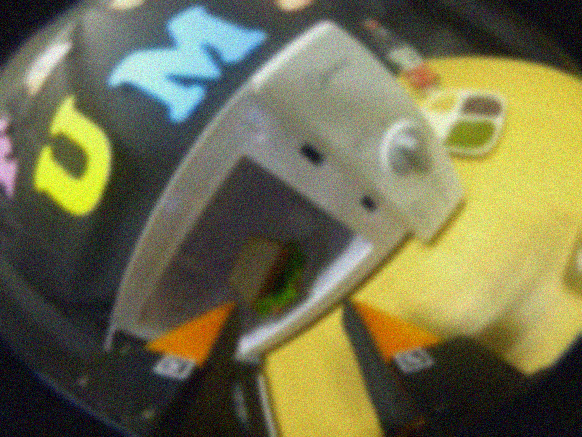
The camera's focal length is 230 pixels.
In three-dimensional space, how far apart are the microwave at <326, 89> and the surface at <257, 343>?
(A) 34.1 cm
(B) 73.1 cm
A
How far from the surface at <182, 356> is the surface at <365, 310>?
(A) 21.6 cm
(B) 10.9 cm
B
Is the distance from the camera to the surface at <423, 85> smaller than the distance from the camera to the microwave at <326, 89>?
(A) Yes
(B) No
B
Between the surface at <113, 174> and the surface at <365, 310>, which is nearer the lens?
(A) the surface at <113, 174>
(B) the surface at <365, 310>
B
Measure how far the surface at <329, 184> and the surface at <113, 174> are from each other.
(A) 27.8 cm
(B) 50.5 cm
B
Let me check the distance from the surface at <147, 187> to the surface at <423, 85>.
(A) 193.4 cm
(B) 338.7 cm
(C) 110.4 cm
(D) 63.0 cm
D
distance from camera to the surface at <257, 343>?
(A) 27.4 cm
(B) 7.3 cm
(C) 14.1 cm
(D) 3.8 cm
A
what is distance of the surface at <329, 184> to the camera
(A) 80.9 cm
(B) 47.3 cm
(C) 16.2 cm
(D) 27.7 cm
C
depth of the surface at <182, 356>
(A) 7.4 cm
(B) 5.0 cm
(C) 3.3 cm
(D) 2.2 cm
A
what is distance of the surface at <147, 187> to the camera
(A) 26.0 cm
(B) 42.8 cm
B
